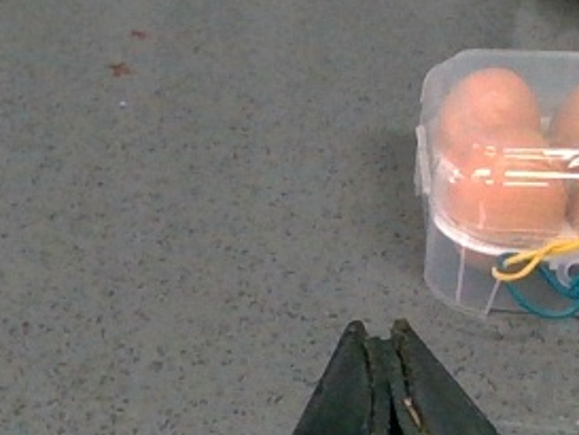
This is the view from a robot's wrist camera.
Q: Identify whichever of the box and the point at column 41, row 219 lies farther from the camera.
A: the point at column 41, row 219
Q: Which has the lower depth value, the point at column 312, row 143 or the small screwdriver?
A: not visible
